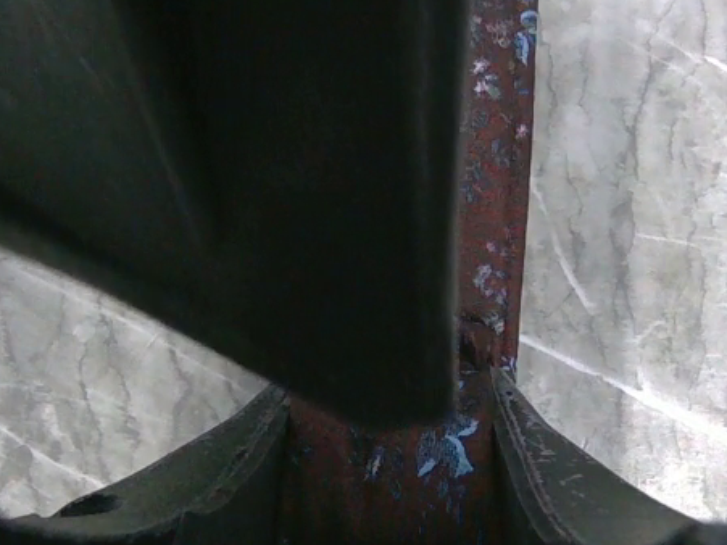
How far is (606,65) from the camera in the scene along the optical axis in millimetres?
155

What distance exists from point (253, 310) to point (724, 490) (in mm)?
126

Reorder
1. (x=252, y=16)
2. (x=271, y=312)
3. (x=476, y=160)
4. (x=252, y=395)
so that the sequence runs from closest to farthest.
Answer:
(x=252, y=16) → (x=271, y=312) → (x=476, y=160) → (x=252, y=395)

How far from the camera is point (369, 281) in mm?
66

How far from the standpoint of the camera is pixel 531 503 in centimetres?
7.6

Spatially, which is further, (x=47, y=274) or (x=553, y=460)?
(x=47, y=274)

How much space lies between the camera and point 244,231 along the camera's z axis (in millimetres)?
62

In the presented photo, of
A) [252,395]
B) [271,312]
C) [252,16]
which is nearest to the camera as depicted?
[252,16]

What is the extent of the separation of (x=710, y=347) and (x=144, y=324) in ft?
0.41

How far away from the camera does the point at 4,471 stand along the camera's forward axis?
0.16 meters

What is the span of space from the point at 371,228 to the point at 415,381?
2.4 cm

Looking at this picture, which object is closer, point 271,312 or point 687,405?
point 271,312

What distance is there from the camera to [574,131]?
154mm

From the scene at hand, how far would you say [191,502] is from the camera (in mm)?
78

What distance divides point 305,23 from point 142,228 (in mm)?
26

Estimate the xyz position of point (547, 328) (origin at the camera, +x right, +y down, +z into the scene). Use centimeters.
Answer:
(4.1, 1.2, 15.1)

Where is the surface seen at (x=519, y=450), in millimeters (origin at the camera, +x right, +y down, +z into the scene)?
(22, 25, 93)

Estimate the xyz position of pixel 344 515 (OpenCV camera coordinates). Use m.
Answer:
(-0.003, 0.039, 0.111)

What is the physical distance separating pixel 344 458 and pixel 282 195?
0.209ft

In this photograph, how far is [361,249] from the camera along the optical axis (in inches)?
2.46

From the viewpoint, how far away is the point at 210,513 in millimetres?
73

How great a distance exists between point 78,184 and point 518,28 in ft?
0.33
